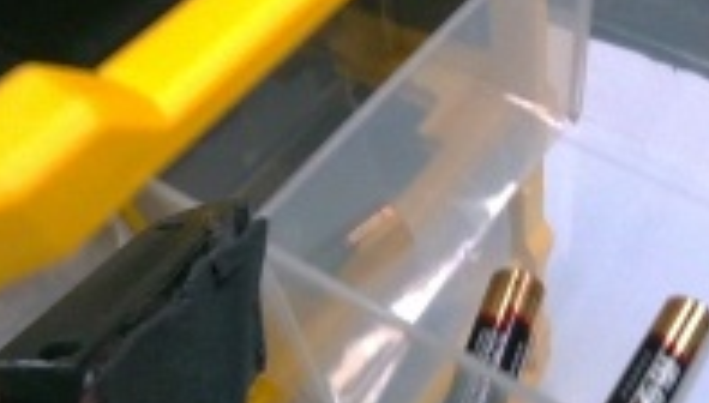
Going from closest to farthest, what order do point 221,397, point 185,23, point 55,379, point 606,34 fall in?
point 55,379 → point 221,397 → point 185,23 → point 606,34

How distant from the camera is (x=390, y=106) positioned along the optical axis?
14.2cm

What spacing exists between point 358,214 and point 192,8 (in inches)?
1.81

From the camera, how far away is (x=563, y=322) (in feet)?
1.380

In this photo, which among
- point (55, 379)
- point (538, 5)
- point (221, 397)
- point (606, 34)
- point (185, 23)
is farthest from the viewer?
point (606, 34)

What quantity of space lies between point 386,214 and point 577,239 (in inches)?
12.54

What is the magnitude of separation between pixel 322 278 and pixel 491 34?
84mm

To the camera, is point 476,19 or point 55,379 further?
point 476,19

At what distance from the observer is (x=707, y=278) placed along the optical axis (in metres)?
0.421

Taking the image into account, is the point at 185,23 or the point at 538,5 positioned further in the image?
the point at 538,5

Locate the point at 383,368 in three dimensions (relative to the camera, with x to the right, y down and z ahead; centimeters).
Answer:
(0.5, 2.7, 12.6)

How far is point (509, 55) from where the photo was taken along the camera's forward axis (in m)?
0.174

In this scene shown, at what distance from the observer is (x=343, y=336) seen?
126mm

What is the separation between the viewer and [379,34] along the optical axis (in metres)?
0.259

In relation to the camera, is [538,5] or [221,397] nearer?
[221,397]

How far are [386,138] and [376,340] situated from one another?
0.045 metres

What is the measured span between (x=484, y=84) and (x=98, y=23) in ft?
0.253

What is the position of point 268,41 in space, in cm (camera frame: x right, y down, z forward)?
(-1.3, -2.6, 13.4)

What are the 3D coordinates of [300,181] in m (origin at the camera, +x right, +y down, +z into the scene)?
(-0.008, -0.003, 0.130)

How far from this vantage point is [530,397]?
0.097m

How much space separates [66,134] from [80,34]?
0.031 m

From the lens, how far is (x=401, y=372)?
0.397ft

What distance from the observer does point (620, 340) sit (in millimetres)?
410
